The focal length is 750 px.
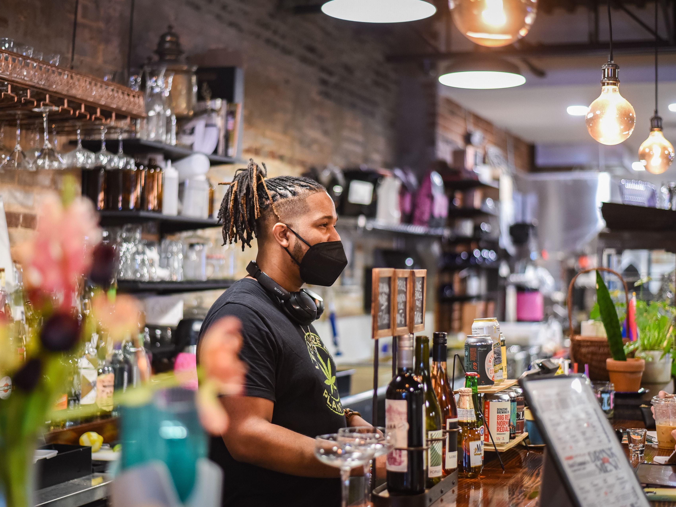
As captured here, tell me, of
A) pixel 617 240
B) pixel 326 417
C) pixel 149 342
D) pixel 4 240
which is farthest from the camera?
pixel 617 240

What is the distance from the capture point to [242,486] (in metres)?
1.77

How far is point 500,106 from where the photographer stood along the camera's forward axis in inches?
314

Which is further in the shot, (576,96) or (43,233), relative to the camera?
(576,96)

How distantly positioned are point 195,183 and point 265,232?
5.97 ft

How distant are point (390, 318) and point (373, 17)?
1.87 metres

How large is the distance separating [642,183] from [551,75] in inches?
96.1

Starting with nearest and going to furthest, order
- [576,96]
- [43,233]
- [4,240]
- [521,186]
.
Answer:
[43,233] → [4,240] → [576,96] → [521,186]

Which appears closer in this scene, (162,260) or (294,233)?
(294,233)

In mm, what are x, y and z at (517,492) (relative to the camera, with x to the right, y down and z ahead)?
(408, 542, 1701)

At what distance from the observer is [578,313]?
835 centimetres

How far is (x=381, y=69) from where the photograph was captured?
6.84 m

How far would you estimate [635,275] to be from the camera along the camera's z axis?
25.4 ft

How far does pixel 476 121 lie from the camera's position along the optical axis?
841 cm

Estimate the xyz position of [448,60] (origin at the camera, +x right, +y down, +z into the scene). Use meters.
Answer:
(0.95, -1.65, 6.42)

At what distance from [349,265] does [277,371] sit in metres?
4.12

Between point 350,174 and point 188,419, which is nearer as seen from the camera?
point 188,419

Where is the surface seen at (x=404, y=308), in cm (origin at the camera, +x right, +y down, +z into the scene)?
(16, 13, 178)

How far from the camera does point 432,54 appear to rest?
6.32 m

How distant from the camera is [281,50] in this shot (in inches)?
209

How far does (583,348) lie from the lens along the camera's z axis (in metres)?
3.22

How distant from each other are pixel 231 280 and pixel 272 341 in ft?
7.55

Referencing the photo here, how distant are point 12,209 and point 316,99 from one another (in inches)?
121
